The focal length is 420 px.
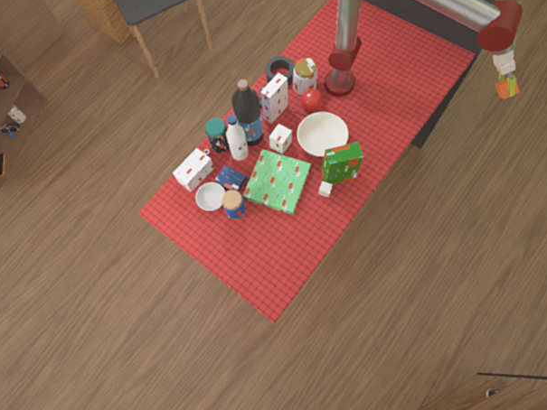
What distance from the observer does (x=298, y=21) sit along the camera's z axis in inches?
104.45

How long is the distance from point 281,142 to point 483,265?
1269mm

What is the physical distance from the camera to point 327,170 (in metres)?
1.354

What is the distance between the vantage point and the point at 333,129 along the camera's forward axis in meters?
1.515

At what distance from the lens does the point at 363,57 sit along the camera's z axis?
1.636 metres

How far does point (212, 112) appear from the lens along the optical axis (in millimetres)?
2444

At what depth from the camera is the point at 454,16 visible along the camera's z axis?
3.667 feet

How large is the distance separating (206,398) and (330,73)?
4.965 feet

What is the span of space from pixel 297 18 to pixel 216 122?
1580 millimetres

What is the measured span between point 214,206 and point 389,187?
3.737 ft

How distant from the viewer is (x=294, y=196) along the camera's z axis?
1.417m

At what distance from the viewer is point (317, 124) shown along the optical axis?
152.1 centimetres

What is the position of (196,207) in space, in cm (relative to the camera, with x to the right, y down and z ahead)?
(-27.0, 0.8, 144.5)

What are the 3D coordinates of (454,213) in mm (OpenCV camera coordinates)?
(903, 43, 2174)

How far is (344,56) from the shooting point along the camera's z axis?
137.8cm

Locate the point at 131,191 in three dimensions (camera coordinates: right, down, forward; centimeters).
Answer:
(-79.7, -7.3, 228.4)

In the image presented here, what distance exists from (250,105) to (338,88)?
0.417 metres
